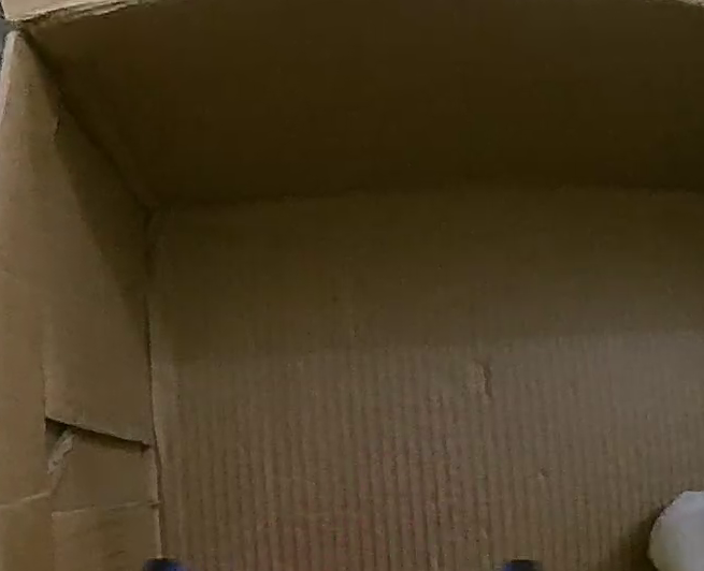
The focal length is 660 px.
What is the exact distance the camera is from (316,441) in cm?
20.0

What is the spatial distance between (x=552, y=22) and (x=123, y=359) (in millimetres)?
142

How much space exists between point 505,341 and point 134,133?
0.130 metres

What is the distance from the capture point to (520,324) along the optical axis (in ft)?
0.697

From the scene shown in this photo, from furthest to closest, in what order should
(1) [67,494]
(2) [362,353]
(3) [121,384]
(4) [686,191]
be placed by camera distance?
(4) [686,191] > (2) [362,353] > (3) [121,384] > (1) [67,494]

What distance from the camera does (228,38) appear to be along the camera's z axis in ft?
0.450

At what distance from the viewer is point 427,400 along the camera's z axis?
20.4 cm

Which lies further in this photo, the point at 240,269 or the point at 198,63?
the point at 240,269

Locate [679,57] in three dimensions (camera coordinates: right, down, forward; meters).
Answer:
(0.083, -0.061, 0.148)

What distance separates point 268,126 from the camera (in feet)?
0.581

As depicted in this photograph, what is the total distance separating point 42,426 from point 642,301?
191mm

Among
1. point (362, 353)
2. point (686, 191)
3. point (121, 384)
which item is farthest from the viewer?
point (686, 191)

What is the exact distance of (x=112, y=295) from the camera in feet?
0.572

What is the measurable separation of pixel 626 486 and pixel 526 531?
0.038 metres

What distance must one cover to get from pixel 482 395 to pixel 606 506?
0.056m

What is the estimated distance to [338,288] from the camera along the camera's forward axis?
0.704 feet

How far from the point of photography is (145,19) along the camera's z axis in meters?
0.127

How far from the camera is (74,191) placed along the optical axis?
0.151 meters

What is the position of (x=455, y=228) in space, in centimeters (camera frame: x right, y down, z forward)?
(3.5, -2.0, 22.1)

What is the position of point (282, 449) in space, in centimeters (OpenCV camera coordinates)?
(-2.2, 5.0, 19.9)

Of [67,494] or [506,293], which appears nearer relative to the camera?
[67,494]

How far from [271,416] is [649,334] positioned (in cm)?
13.1
